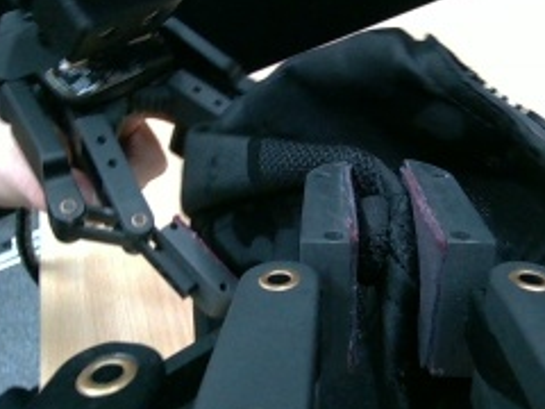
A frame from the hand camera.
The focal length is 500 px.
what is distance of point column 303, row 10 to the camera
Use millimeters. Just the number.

1023

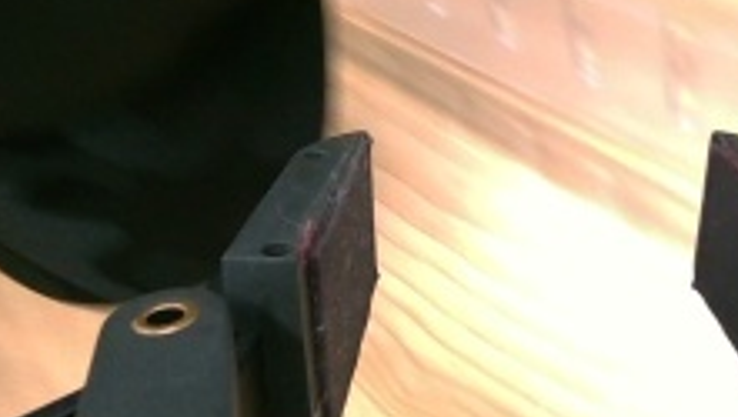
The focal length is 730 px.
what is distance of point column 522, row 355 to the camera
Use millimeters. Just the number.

220

